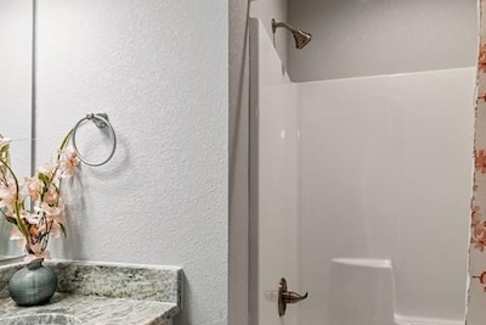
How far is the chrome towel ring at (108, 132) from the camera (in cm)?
116.9
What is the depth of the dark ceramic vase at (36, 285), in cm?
105.6
